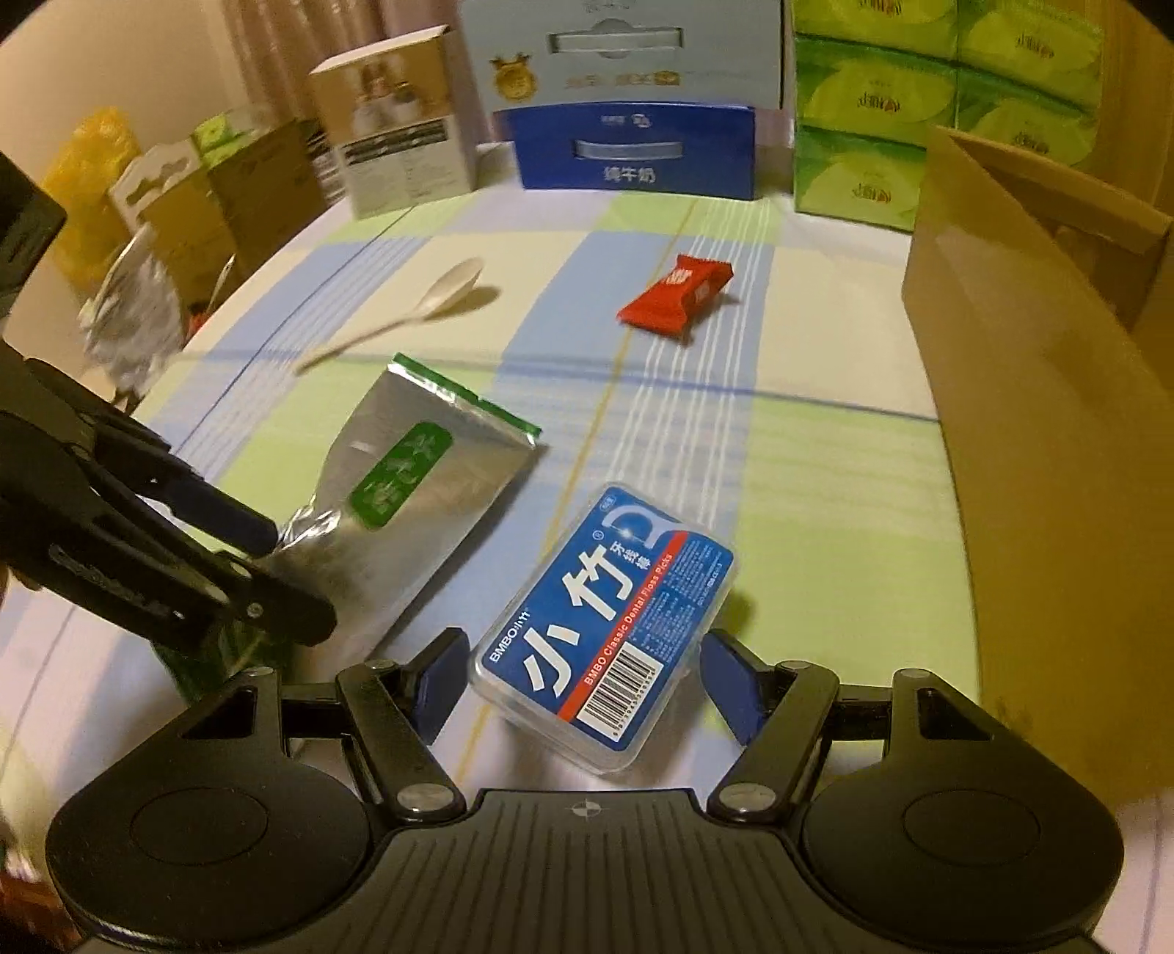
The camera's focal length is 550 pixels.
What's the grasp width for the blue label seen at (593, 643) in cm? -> 4.1
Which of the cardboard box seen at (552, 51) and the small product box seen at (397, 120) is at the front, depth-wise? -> cardboard box
